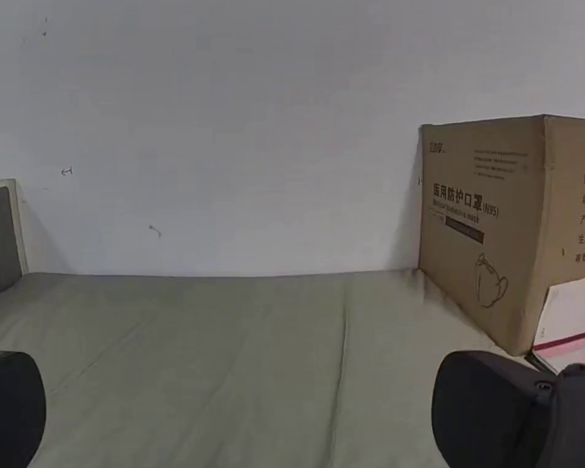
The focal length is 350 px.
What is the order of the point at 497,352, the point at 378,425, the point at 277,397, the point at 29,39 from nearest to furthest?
the point at 378,425
the point at 277,397
the point at 497,352
the point at 29,39

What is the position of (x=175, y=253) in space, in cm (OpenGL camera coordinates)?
(-40.2, -7.2, -116.3)

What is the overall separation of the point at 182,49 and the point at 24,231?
0.94 m

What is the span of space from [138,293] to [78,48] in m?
0.89

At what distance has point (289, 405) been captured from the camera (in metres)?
0.56

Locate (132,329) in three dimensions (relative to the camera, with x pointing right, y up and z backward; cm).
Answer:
(-38.8, -24.8, -79.0)

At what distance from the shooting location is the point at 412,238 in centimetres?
121.3

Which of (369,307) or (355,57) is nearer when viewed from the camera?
(369,307)

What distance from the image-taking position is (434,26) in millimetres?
1027

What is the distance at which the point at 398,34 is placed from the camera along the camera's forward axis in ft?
3.38

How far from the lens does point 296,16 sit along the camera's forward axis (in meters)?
1.00

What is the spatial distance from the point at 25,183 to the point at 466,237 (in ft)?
4.96

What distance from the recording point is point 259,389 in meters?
0.60

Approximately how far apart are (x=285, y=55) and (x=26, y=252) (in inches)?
49.08

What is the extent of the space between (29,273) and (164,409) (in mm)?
1020

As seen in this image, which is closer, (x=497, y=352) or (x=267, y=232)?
(x=497, y=352)

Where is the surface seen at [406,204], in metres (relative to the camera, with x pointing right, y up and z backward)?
(0.398, 0.096, -1.182)

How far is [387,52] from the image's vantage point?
1.05m

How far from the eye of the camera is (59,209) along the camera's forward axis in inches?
43.00

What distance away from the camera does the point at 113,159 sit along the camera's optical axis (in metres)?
1.07

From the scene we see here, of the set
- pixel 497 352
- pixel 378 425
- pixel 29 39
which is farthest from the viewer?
pixel 29 39

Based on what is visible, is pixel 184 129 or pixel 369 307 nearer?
pixel 369 307

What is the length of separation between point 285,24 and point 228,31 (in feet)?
0.63
